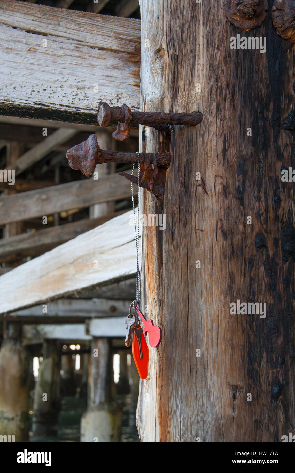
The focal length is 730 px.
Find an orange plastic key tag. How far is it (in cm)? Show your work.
Pixel: (137, 355)
Edge pixels: (138, 327), (144, 379)
Size in pixels = √((144 - 138)² + (379 - 327)²) = 52 px
Real size ≈ 8.8 cm
Distance = focal length · real size / size in pixels = 730 · 8.8 / 52 = 123.5 cm
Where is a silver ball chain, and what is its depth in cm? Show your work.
Pixel: (137, 233)
Edge pixels: (137, 151), (138, 306)
Size in pixels = √((138 - 137)² + (306 - 151)²) = 155 px
Real size ≈ 27.6 cm
Distance = focal length · real size / size in pixels = 730 · 27.6 / 155 = 130.0 cm
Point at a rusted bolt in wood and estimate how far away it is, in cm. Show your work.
Pixel: (142, 118)
Edge pixels: (97, 117), (201, 119)
Size in pixels = √((201 - 97)² + (119 - 117)²) = 104 px
Real size ≈ 16.6 cm
Distance = focal length · real size / size in pixels = 730 · 16.6 / 104 = 116.5 cm
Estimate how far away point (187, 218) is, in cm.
122.2
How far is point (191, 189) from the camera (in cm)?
121.7
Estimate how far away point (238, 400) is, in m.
1.161
